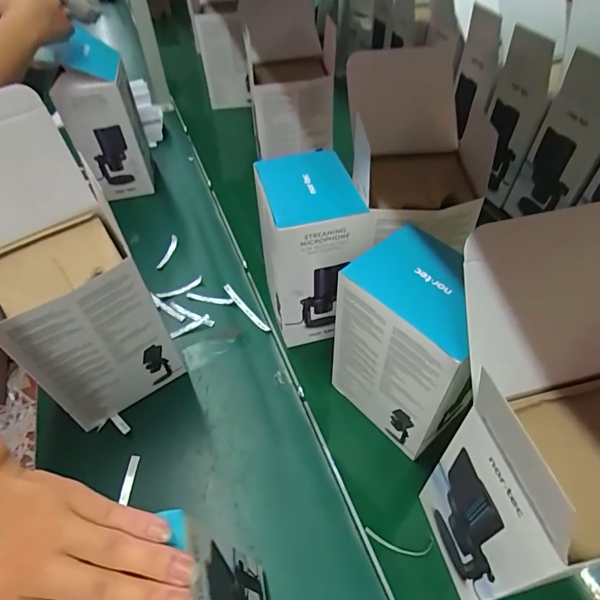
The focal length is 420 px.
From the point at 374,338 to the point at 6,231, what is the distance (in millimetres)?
414

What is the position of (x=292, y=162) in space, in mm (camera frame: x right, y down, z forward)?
(-11, -184, 567)

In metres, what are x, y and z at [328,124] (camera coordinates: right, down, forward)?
(0.056, -0.341, 0.822)

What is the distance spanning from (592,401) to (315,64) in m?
0.735

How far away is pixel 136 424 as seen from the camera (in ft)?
1.854

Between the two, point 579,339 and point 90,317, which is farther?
point 90,317

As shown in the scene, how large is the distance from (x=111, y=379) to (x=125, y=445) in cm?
8.8

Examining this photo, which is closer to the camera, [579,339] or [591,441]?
[591,441]

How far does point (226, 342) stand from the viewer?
66.0cm

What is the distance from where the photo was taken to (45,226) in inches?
18.78

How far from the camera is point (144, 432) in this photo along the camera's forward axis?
1.833 ft

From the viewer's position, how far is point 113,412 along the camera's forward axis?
578mm

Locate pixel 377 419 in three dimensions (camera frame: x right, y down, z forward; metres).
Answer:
(0.101, 0.157, 0.553)

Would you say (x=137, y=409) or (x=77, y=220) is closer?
(x=77, y=220)

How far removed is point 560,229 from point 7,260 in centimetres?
52.7

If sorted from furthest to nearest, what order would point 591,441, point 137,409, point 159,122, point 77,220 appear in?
point 159,122 > point 137,409 > point 77,220 > point 591,441

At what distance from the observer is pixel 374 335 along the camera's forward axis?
440 mm

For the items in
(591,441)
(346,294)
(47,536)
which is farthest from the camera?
(346,294)

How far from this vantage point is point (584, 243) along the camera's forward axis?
1.039 feet

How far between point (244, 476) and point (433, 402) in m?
0.251

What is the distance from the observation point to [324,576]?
455 millimetres

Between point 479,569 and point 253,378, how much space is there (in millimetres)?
352

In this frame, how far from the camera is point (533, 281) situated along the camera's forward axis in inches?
13.26
